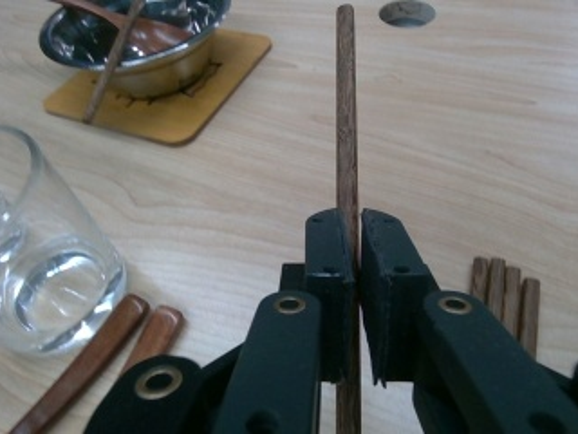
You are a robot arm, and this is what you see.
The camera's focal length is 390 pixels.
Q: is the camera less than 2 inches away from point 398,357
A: no
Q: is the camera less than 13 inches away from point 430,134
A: yes
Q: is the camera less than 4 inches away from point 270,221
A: no
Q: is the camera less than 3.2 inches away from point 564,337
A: no
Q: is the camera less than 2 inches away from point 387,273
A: no
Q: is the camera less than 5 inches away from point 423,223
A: no
